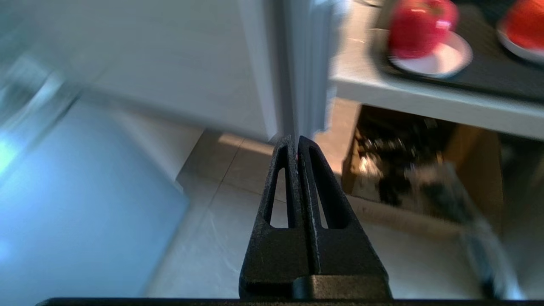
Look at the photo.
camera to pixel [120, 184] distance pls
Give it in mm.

811 mm or so.

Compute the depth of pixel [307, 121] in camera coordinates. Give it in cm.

Close to 37.1 cm.

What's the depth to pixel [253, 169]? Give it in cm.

Depth: 131.3 cm.

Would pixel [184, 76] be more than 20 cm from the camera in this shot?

Yes

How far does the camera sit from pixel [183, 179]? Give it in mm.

Roughly 1328 mm from the viewpoint.

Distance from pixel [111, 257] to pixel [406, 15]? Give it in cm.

Somewhere around 96.5 cm.

